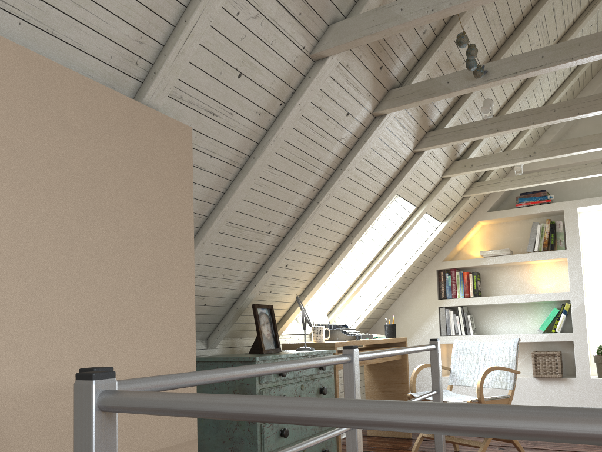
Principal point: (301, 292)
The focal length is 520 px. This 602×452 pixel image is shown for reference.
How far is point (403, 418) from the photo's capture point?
14.9 inches

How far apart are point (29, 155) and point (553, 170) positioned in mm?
3492

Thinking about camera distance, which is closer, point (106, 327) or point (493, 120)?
point (106, 327)

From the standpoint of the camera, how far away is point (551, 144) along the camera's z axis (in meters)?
3.12

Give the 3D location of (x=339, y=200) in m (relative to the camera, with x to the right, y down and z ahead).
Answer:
(0.21, -0.50, 2.79)

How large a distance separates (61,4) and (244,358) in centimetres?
152

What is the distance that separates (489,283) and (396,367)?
3.81 feet

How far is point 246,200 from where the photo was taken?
7.40 ft

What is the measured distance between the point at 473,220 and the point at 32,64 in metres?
3.86

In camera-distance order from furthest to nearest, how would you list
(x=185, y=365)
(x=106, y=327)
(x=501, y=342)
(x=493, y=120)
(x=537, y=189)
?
(x=537, y=189), (x=501, y=342), (x=493, y=120), (x=185, y=365), (x=106, y=327)

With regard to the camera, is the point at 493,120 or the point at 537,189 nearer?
the point at 493,120

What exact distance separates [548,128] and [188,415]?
4.49m

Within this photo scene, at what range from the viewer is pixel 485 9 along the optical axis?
7.95 ft

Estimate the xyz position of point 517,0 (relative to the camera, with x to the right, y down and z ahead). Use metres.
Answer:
(1.07, -1.44, 2.55)

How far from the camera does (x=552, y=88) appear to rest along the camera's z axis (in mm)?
3641

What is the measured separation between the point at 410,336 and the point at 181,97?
11.3ft

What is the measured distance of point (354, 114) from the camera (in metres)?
2.33

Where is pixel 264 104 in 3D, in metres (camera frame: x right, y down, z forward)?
(-0.14, -0.70, 1.92)

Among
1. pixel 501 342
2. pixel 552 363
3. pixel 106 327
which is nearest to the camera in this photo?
pixel 106 327

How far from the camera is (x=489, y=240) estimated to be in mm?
4559

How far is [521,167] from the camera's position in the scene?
3807mm

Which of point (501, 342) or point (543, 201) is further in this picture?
point (543, 201)

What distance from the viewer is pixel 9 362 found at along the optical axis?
1.12 m
